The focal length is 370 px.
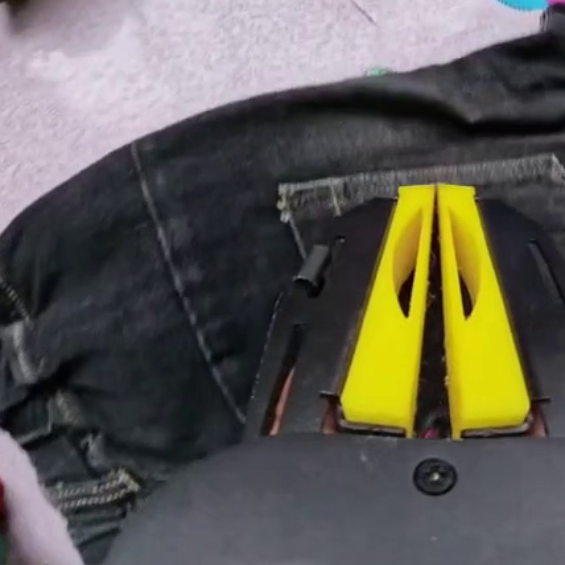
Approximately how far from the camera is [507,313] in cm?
7.1

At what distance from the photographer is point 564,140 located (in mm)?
166

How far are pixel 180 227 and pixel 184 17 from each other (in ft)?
0.442

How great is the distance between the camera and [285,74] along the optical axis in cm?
18.9

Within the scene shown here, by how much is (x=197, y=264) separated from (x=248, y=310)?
0.098 feet

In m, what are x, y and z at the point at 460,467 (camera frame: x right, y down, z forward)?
(0.024, 0.030, 0.050)

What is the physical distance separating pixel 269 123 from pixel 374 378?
13.3 cm

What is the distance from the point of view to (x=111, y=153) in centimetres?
17.4

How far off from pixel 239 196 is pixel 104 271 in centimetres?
7.0

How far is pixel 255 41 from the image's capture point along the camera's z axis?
189mm

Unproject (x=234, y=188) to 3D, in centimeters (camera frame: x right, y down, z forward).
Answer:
(-2.3, -4.0, 16.5)

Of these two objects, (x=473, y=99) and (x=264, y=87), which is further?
(x=264, y=87)

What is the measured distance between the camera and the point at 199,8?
0.190 m

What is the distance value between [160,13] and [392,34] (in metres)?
0.148

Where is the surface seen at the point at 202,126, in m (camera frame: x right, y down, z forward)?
(-0.040, -0.068, 0.164)

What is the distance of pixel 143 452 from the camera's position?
18.0 centimetres

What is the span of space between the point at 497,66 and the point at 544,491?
0.702 ft

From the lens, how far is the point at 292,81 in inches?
7.45

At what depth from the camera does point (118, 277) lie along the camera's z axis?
0.163 metres

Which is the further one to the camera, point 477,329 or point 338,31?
point 338,31

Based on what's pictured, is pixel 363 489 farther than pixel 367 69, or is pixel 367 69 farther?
pixel 367 69
